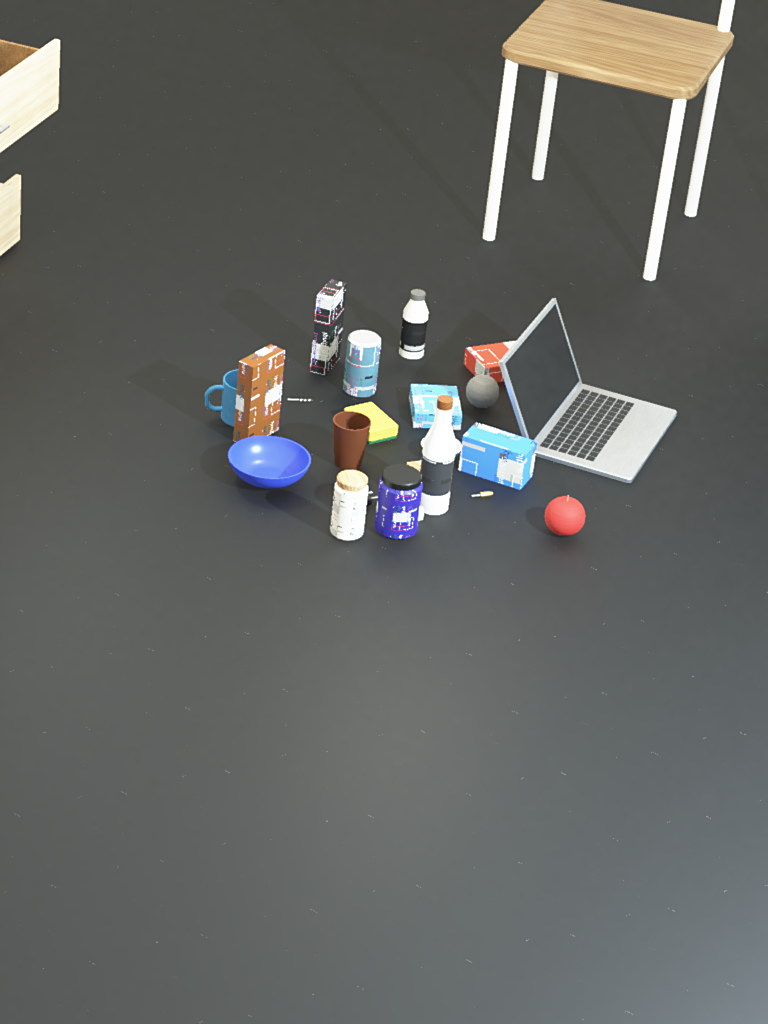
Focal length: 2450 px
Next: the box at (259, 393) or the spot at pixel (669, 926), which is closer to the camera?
the spot at pixel (669, 926)
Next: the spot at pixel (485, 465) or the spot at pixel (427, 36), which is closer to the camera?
the spot at pixel (485, 465)
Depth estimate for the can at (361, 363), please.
485 cm
